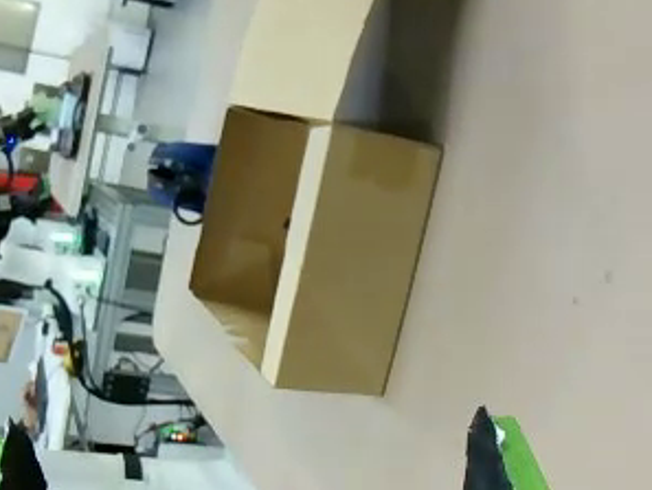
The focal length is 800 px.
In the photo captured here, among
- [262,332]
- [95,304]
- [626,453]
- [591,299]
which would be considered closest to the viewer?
[626,453]

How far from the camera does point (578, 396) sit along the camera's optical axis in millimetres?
394

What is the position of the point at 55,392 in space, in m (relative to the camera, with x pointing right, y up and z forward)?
(-0.923, -0.517, 2.625)

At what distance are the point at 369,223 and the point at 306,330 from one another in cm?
8.3

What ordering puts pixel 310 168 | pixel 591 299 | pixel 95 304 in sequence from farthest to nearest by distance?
1. pixel 95 304
2. pixel 310 168
3. pixel 591 299

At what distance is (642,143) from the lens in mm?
376

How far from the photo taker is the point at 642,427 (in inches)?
13.84

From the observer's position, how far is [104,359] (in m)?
2.408

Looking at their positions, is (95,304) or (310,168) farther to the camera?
(95,304)

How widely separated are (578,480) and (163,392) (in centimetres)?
229.8

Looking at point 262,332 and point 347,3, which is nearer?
point 347,3

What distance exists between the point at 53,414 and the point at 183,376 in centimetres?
175.3

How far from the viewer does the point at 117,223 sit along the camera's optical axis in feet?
7.884

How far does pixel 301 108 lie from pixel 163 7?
5.246 m

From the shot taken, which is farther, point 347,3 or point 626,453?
point 347,3

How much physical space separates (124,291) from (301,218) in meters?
1.990

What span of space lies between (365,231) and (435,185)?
61 mm

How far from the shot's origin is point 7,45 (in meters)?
5.438

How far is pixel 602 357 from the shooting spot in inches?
15.10

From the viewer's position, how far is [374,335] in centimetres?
55.2

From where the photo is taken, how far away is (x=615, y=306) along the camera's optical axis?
1.248 feet

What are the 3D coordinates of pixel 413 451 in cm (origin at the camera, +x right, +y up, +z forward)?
(6.0, -13.8, 52.3)

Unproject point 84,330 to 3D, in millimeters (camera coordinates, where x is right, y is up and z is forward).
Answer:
(-743, -271, 2393)
